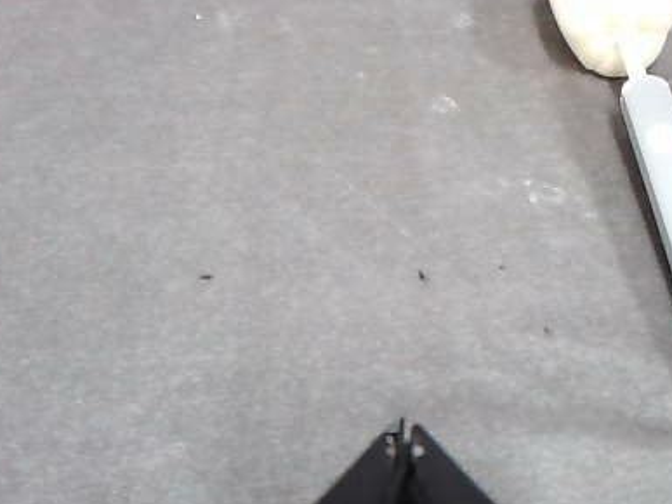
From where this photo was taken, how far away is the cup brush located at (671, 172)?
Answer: roughly 10.8 inches
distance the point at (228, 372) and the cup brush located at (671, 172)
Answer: roughly 6.6 inches
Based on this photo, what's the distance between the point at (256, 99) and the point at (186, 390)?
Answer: roughly 6.3 inches
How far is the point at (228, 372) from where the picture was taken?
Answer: roughly 9.3 inches
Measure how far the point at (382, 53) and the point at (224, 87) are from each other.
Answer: roughly 3.1 inches
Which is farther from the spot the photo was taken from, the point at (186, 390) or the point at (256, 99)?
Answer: the point at (256, 99)
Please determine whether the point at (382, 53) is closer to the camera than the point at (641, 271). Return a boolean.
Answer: false
